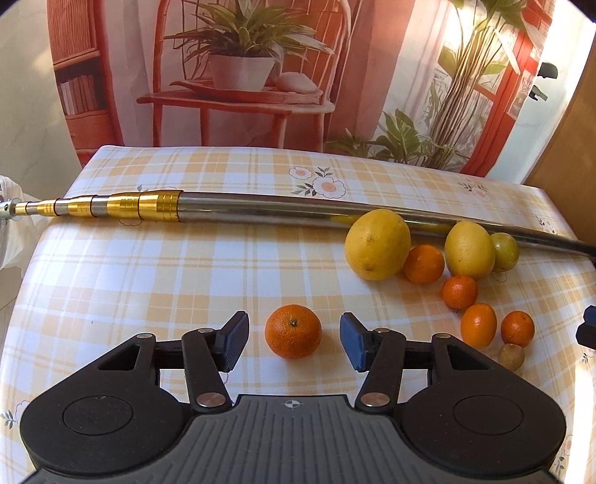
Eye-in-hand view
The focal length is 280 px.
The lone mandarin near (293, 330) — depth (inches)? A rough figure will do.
about 7 inches
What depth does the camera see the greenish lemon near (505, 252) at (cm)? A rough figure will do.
about 24 centimetres
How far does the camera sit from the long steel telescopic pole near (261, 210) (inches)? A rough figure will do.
about 10 inches
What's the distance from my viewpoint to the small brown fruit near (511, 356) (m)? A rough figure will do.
about 0.18 metres
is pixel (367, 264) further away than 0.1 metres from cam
yes
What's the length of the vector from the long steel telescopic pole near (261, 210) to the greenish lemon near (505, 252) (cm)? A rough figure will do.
about 26 centimetres
